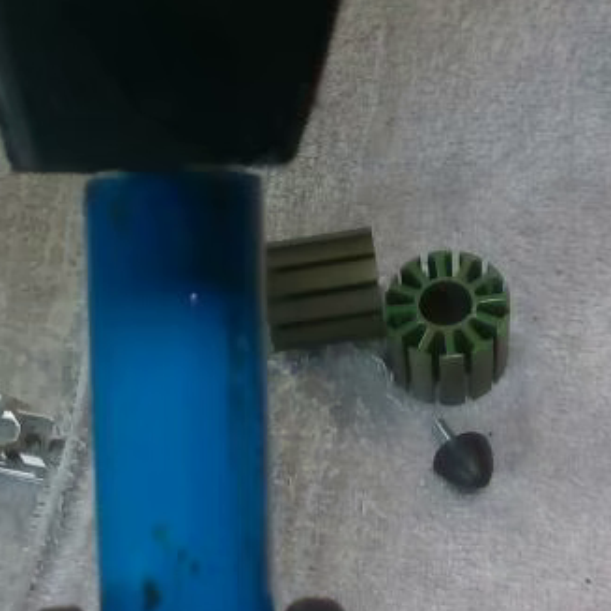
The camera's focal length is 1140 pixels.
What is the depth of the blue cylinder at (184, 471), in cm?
9.5
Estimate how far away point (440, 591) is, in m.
0.375
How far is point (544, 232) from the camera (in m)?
0.421
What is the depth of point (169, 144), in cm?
8.7
